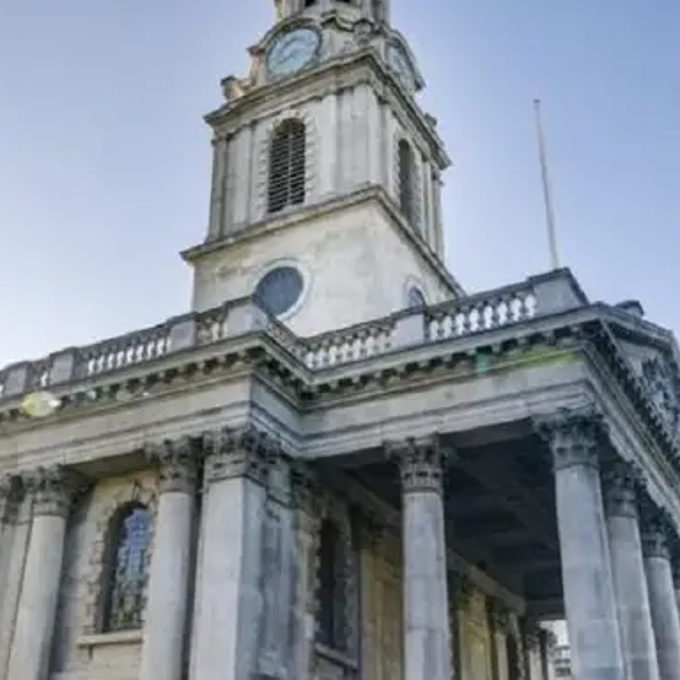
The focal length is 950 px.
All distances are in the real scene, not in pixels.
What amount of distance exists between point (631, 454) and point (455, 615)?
7.40 metres

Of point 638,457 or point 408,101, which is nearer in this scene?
point 638,457

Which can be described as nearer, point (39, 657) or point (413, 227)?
point (39, 657)

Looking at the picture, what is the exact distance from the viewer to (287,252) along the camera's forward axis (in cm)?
2808

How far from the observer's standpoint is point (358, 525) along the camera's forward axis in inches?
905

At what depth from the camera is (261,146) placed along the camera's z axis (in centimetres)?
3106

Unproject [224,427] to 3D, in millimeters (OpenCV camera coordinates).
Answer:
(-2415, 1825, 19403)

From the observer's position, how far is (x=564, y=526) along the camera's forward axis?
17.5 metres

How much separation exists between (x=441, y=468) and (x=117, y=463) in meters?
7.31

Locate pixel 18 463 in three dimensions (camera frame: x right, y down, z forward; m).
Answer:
(-7.66, 2.93, 21.79)

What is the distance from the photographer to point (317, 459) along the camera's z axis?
2059cm

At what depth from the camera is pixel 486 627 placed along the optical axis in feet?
90.7

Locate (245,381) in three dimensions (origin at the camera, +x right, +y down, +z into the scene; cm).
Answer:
(-199, 88, 1959)

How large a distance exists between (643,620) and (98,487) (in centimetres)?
1220

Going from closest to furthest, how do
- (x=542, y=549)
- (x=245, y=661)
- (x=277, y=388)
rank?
(x=245, y=661) → (x=277, y=388) → (x=542, y=549)

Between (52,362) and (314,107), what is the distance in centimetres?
1279

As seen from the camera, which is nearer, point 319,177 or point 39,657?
point 39,657

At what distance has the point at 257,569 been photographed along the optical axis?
18.4 metres

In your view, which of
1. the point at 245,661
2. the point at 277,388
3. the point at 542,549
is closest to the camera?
the point at 245,661

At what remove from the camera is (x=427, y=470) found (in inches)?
752

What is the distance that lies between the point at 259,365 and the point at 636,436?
28.4 ft

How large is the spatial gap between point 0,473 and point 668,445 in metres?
16.1

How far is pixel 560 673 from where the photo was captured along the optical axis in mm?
37682
